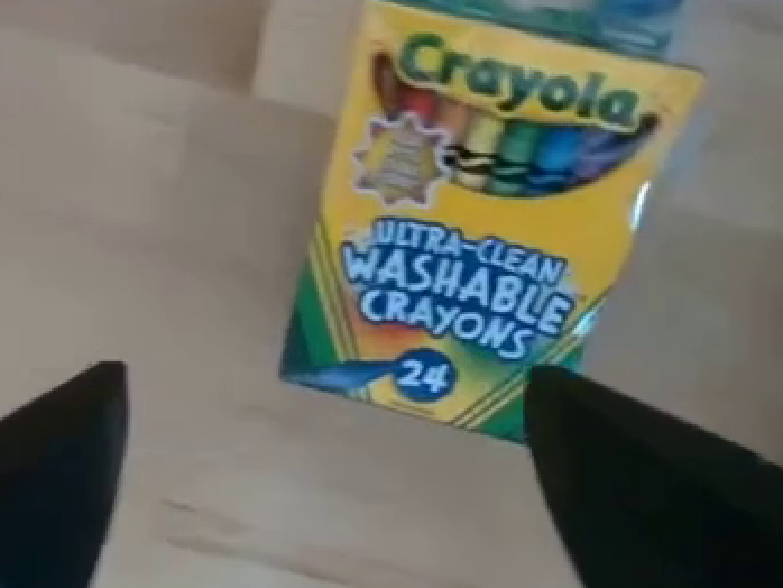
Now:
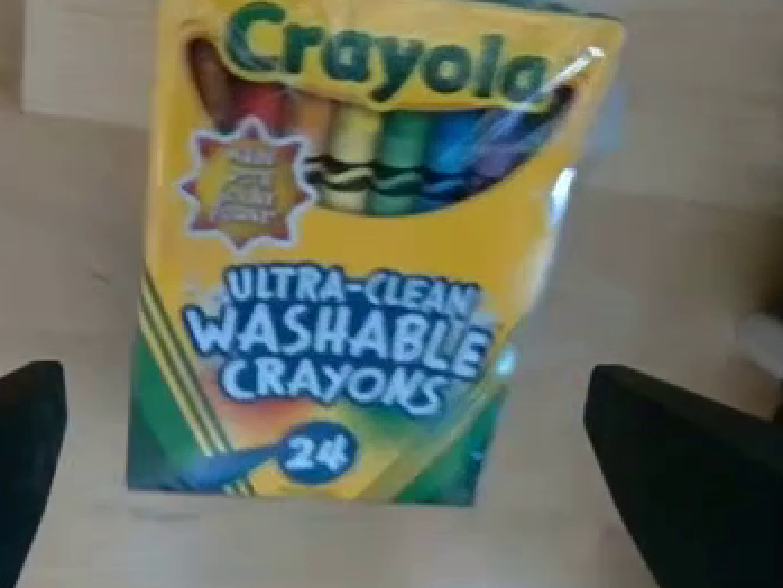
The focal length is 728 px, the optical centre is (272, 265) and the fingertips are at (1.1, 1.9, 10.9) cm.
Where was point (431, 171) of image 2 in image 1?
[538, 167]
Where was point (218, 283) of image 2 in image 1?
[369, 229]
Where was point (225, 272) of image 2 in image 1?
[375, 221]
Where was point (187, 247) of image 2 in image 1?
[351, 199]
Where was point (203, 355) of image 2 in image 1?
[350, 281]
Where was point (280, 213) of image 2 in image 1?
[421, 183]
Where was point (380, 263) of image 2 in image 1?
[490, 231]
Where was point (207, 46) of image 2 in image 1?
[386, 59]
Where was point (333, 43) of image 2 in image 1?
[476, 67]
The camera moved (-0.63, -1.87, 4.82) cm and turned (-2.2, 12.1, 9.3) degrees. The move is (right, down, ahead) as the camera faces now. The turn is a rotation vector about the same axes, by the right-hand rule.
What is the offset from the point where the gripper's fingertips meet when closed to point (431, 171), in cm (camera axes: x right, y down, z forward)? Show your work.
In image 1: (538, 167)
Lens distortion: small
Without the rotation = (538, 167) rotated by (2.2, -12.1, -9.3) degrees = (355, 116)
Shift in x = 355 - 431 = -76 px
Pixels from centre = 355 - 272 = 83 px
Depth = (focal length · move right - pixels from centre · move ahead) / shift = (728 · (-0.63) - 83 · 4.82) / (-76) = (-458.64 - 400.06) / (-76) = -858.7 / (-76) = 11.3 cm
Right of the camera = (x - centre x) · depth / focal length = (431 - 272) · 11.3 / 728 = 2.5 cm
Down from the camera = (y - centre y) · depth / focal length = (171 - 265) · 11.3 / 728 = -1.5 cm
From the fingertips = (right, down, depth) - fingertips = (2.5, -1.5, 11.3) - (1.1, 1.9, 10.9) = (1.4, -3.4, 0.4) cm
Would closing now pinch that exact spot? no
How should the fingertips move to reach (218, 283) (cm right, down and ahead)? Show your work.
In image 1: (369, 229)
Lens distortion: small
Without the rotation = (369, 229) rotated by (2.2, -12.1, -9.3) degrees = (206, 198)
Shift in y = 198 - 283 = -85 px
Pixels from centre = 198 - 265 = -67 px
Depth = (focal length · move down - pixels from centre · move ahead) / shift = (728 · (-1.87) - (-67) · 4.82) / (-85) = (-1361.36 - (-322.94)) / (-85) = -1038.42 / (-85) = 12.2 cm
Right of the camera = (x - centre x) · depth / focal length = (218 - 272) · 12.2 / 728 = -0.9 cm
Down from the camera = (y - centre y) · depth / focal length = (283 - 265) · 12.2 / 728 = 0.3 cm
From the fingertips = (right, down, depth) - fingertips = (-0.9, 0.3, 12.2) - (1.1, 1.9, 10.9) = (-2.0, -1.6, 1.3) cm
Would closing now pinch that exact spot? no
